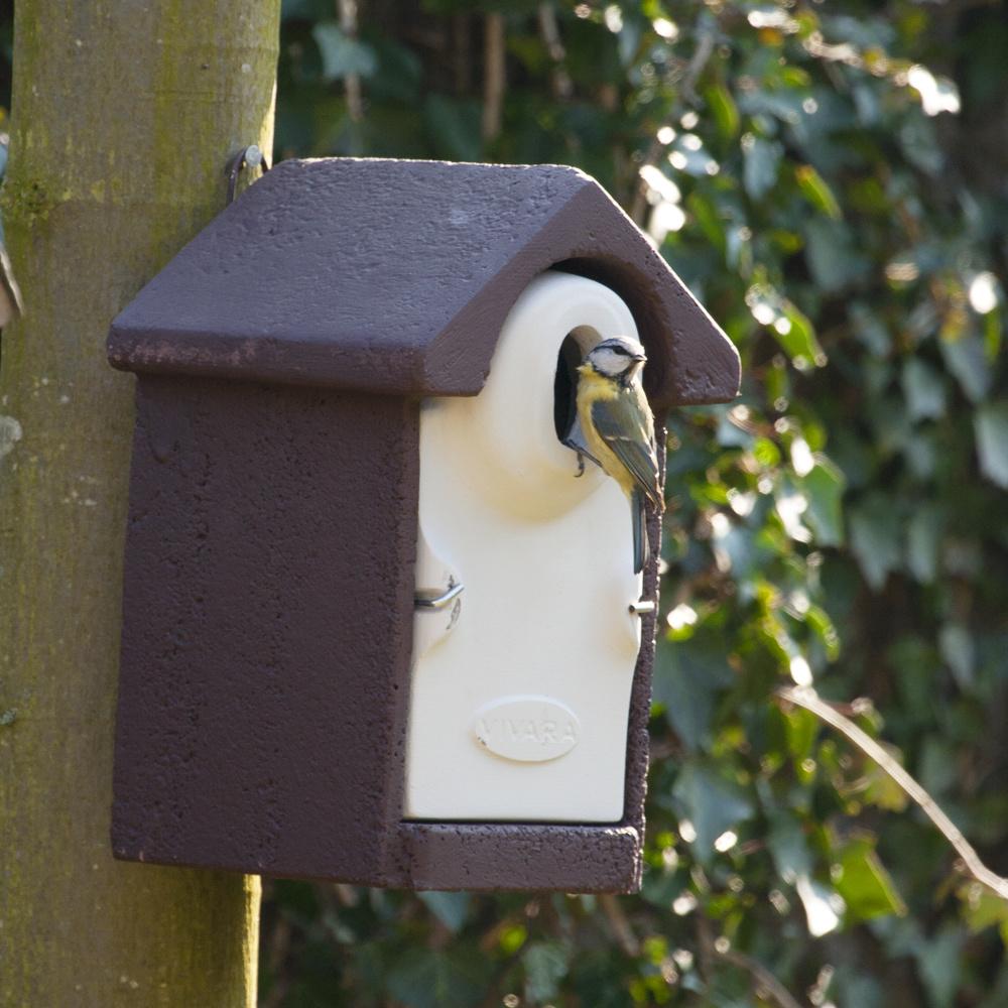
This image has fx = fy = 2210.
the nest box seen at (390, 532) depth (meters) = 0.914
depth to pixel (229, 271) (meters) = 0.926
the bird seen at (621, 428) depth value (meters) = 0.945
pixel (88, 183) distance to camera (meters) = 0.941
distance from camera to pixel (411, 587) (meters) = 0.920
